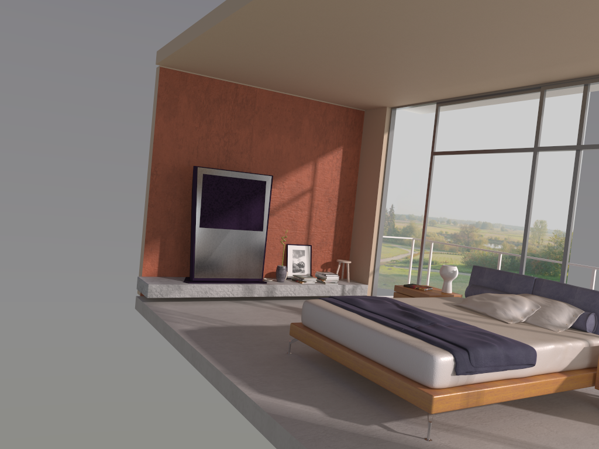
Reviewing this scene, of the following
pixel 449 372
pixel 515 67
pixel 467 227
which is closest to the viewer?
pixel 449 372

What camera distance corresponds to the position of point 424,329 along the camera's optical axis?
414cm

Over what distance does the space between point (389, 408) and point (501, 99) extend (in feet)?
15.8

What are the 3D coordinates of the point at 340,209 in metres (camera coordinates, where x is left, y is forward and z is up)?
(-0.68, 8.72, 0.26)

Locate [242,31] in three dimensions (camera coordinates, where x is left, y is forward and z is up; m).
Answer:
(0.57, 5.20, 1.94)

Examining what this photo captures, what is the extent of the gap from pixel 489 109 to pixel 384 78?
19616mm

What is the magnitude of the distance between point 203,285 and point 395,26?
13.5ft

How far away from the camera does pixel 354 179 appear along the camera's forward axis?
8.81m

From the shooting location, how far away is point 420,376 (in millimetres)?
3660

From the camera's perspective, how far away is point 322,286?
797cm

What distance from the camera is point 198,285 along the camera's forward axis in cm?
696

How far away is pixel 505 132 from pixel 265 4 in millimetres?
22106

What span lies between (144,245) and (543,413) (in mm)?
5204

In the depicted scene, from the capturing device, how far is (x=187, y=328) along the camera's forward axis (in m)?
5.71

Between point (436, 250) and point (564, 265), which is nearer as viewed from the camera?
point (564, 265)

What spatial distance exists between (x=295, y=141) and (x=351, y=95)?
112 centimetres

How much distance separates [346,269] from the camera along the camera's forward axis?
8.90 m

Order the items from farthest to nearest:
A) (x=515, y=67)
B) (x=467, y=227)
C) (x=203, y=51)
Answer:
1. (x=467, y=227)
2. (x=203, y=51)
3. (x=515, y=67)

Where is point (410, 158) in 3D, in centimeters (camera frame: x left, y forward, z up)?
(-530, 2479, 317)

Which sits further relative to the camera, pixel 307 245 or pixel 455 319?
pixel 307 245

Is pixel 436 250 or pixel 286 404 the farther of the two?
pixel 436 250

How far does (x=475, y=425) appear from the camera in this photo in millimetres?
3838

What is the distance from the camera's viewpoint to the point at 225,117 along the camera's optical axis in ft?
24.8
